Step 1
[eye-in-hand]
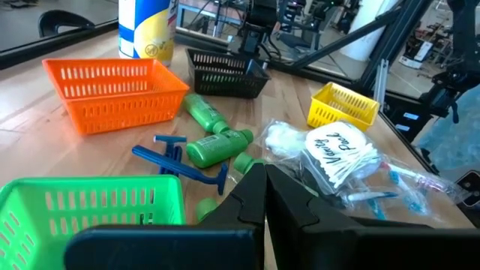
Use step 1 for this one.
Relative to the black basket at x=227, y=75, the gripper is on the right.
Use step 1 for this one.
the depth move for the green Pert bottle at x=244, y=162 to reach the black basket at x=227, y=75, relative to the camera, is farther
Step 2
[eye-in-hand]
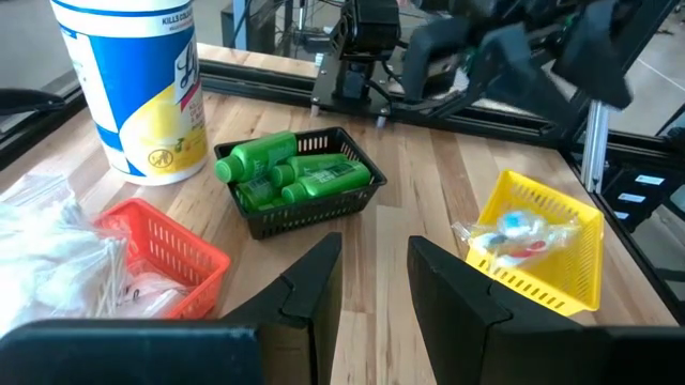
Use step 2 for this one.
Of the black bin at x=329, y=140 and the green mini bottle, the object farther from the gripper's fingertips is the black bin.
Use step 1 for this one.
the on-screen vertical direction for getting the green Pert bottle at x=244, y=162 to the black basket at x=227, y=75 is up
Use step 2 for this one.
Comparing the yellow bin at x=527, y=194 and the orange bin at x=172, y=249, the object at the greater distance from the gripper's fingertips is the yellow bin.
